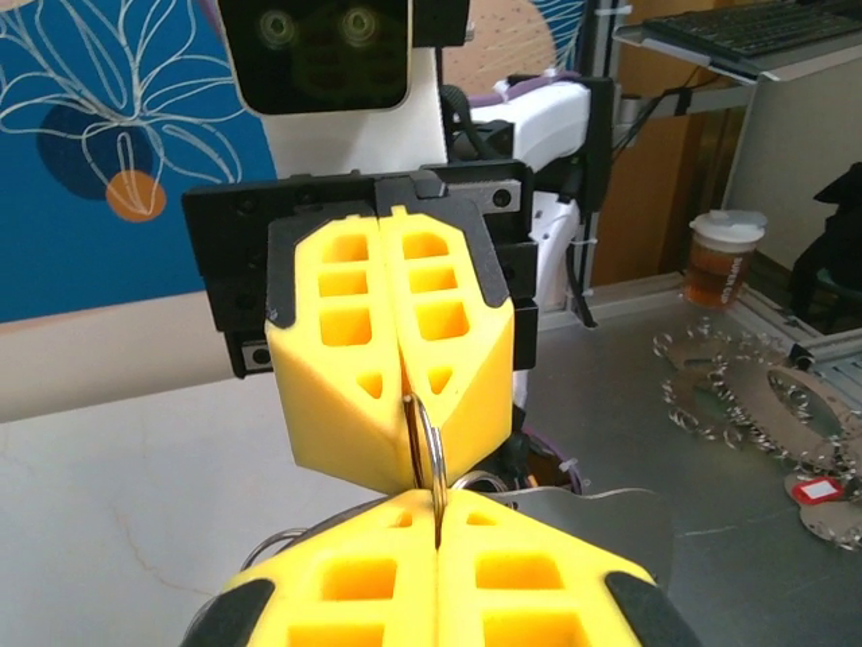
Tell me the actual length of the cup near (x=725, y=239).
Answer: 14.9 cm
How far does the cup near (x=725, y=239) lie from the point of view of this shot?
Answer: 74.4 cm
